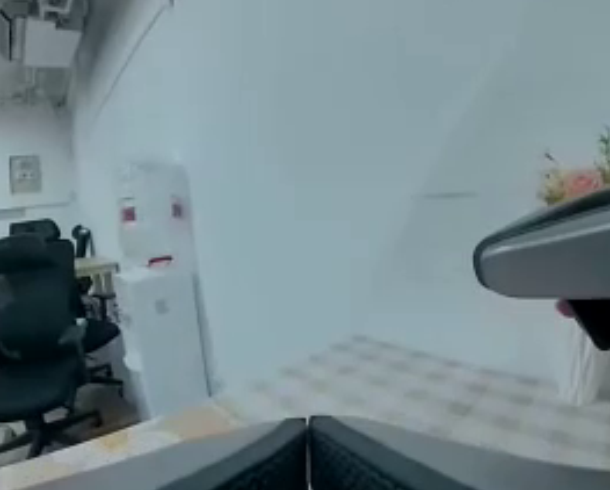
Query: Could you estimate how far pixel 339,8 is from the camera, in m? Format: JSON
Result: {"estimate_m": 0.741}
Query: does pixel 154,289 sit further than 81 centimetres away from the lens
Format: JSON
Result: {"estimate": true}
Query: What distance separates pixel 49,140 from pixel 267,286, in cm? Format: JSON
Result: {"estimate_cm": 505.1}
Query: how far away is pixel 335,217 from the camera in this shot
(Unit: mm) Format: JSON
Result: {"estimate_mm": 826}
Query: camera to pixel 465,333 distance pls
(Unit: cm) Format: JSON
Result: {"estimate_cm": 60.2}
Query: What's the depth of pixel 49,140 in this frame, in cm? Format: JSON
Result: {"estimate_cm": 425.3}
